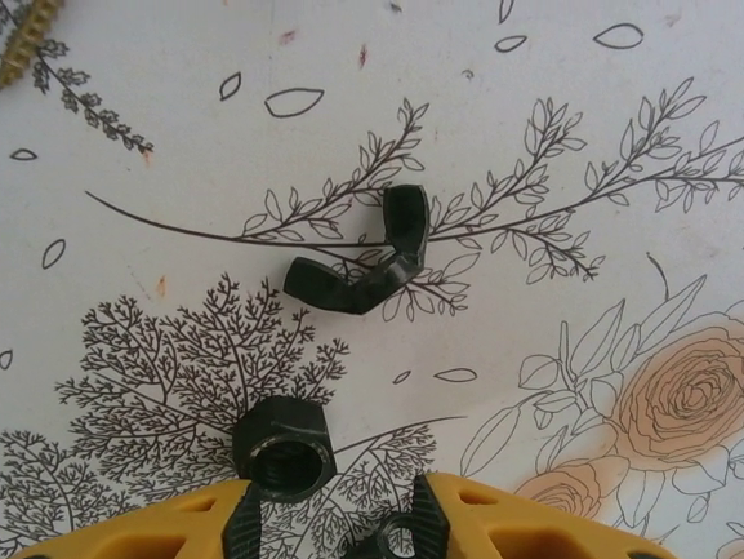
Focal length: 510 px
Query: If a robot asked for the rightmost of the black wing nut at (379, 280) and the brass screw at (25, 41) picked the black wing nut at (379, 280), did it make a mistake?
a) no
b) yes
Result: a
Query: Explaining to a person looking back at the camera: is the brass screw at (25, 41) on their left or right relative to the black wing nut at (379, 280)?
a) left
b) right
Result: b
Query: Reading the photo row by row from the top, which of the black wing nut at (379, 280) or the brass screw at (25, 41) would you reach first?
a) the black wing nut
b) the brass screw
Result: b
Query: Sorting items by how far they are from the camera, farthest first, does the black hex nut at (284, 448) come after the brass screw at (25, 41)?
a) no
b) yes
Result: a
